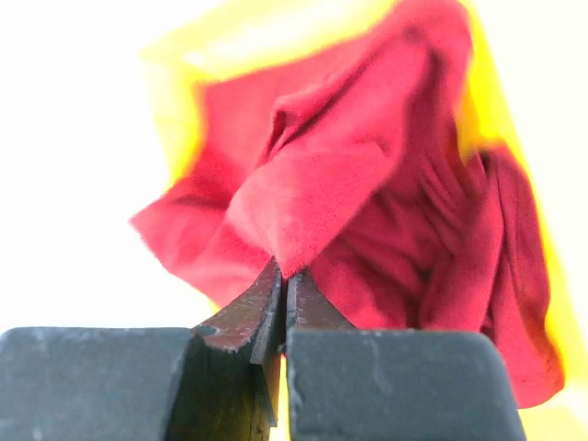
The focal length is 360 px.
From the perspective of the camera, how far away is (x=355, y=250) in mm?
250

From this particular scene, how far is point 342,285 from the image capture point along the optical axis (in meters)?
0.23

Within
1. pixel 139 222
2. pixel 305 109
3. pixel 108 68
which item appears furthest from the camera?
pixel 108 68

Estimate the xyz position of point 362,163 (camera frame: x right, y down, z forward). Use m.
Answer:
(0.031, -0.028, 0.185)

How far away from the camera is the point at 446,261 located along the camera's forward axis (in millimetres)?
245

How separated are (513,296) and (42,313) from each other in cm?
46.1

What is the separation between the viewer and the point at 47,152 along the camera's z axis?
381 millimetres

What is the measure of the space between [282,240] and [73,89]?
0.35 m

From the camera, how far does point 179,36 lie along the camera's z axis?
268 millimetres

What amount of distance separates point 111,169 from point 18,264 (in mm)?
170

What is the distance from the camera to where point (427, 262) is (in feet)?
0.82

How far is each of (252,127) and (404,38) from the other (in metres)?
0.13

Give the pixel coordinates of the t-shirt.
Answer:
[367,184]

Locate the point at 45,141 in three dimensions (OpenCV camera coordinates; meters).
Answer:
(-0.272, -0.082, 0.380)

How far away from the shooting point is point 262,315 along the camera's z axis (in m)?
0.09

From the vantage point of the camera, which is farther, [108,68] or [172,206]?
[108,68]

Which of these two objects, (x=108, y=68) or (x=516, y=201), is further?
(x=108, y=68)

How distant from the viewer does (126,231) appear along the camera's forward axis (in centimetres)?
36.1
